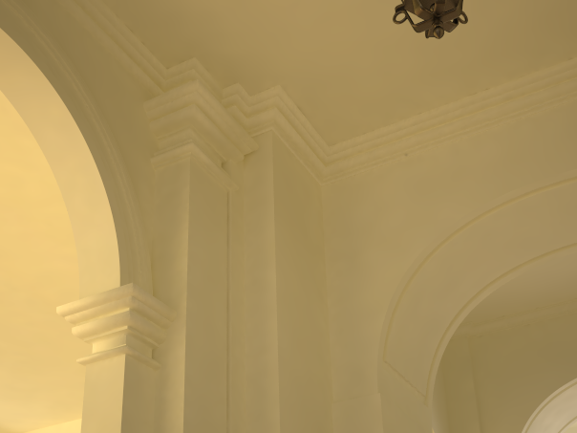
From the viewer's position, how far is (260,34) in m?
7.19

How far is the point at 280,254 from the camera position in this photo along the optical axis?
7105 mm

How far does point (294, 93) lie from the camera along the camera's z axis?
7772 mm

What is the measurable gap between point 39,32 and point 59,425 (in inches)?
409

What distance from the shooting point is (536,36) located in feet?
23.9

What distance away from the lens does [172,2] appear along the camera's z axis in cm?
689

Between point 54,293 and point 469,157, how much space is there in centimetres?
583

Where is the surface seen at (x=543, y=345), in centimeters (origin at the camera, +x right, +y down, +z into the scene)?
(347, 174, 1123)

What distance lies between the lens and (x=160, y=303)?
19.8 feet

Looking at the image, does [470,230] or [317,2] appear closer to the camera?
[317,2]

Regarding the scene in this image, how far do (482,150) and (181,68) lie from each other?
278cm

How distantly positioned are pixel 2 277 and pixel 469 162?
19.8 ft

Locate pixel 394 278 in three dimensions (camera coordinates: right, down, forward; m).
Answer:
(0.95, 0.56, 7.52)

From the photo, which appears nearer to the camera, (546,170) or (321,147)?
(546,170)

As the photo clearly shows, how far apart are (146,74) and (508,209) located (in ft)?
11.1

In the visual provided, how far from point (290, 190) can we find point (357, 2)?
5.67ft

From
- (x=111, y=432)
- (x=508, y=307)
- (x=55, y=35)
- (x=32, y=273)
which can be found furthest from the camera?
(x=508, y=307)

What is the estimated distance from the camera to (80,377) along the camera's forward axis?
43.1 feet

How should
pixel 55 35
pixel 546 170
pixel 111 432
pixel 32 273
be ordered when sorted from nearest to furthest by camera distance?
pixel 111 432 < pixel 55 35 < pixel 546 170 < pixel 32 273

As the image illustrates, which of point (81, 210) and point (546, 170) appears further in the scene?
point (546, 170)

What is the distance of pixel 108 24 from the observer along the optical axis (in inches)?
273

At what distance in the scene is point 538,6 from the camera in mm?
7024

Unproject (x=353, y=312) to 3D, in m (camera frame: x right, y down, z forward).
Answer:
(0.59, 0.86, 7.56)
